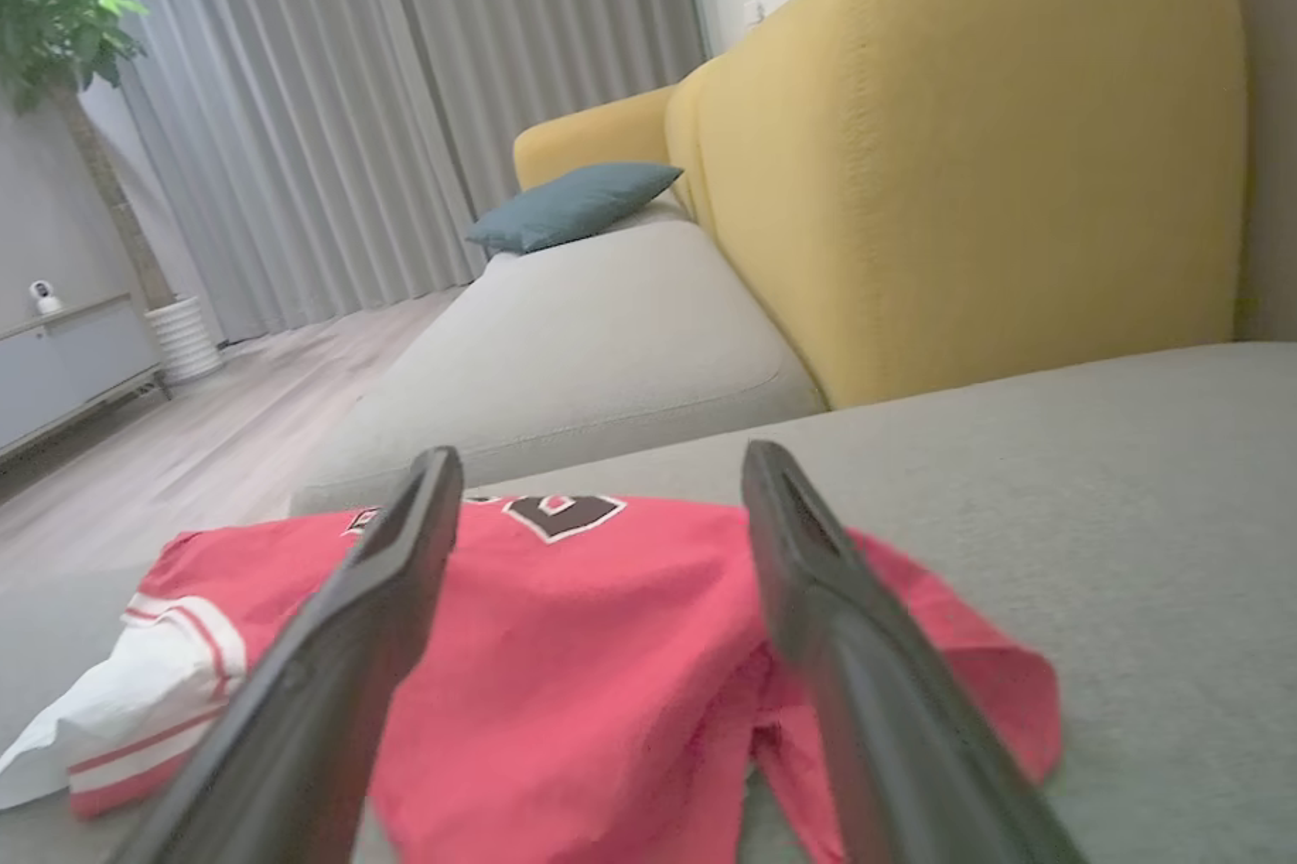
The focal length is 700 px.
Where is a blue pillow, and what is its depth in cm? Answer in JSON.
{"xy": [569, 208], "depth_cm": 171.7}
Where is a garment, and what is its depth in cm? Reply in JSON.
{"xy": [600, 692], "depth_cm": 22.3}
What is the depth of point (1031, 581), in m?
0.266
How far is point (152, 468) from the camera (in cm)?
213.2
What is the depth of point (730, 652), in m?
0.210
